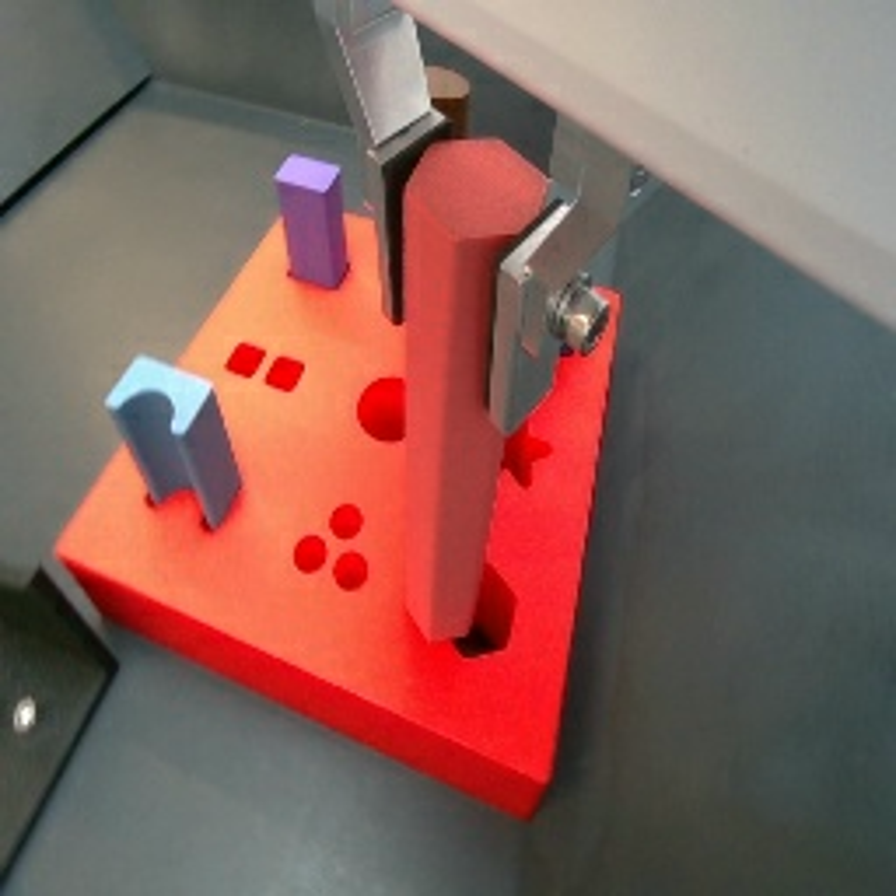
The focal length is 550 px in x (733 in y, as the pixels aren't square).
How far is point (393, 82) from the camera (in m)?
0.137
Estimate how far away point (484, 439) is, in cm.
17.0
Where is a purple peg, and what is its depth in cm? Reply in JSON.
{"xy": [316, 222], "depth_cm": 31.1}
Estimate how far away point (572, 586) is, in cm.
24.3
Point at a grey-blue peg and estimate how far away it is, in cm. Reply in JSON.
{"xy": [159, 439], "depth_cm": 24.2}
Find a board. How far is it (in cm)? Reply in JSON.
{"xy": [250, 565], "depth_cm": 24.4}
